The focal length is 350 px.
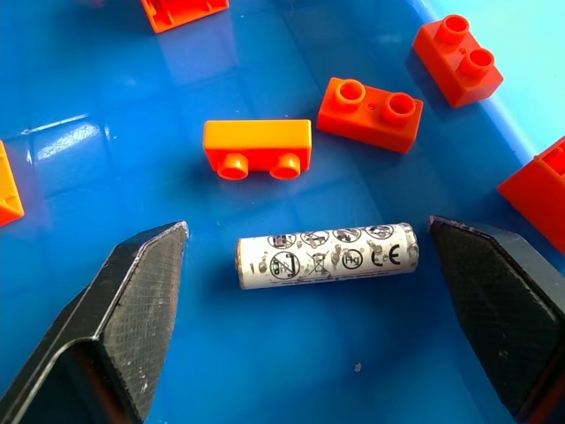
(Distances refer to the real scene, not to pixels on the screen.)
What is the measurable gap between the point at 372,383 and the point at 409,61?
0.372 feet

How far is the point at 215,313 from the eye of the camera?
0.099 metres

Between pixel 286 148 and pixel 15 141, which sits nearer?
pixel 286 148

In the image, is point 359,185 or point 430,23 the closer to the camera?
point 359,185

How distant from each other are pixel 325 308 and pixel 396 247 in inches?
1.04

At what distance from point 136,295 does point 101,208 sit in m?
0.057

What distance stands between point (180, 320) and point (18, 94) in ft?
0.355

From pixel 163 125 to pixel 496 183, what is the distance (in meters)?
0.115

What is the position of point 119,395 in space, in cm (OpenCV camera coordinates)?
(-2.9, 3.3, 6.2)

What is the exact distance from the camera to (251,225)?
0.110 m

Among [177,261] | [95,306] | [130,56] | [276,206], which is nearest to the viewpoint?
[95,306]

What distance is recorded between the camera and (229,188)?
0.114 m

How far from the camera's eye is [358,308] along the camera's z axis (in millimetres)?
99

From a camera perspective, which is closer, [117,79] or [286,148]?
[286,148]

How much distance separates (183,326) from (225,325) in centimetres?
1.2

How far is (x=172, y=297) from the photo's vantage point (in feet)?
0.283

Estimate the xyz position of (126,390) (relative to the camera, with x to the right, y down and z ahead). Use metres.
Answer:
(-0.027, 0.032, 0.062)

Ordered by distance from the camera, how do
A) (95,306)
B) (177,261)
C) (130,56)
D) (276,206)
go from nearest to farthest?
(95,306) < (177,261) < (276,206) < (130,56)

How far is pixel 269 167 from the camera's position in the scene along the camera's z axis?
11.0 cm

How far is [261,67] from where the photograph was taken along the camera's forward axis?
133 millimetres

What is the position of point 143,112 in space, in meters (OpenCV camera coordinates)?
(-0.049, -0.036, 0.126)

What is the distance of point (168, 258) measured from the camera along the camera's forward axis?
0.272 feet

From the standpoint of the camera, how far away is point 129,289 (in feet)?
0.212
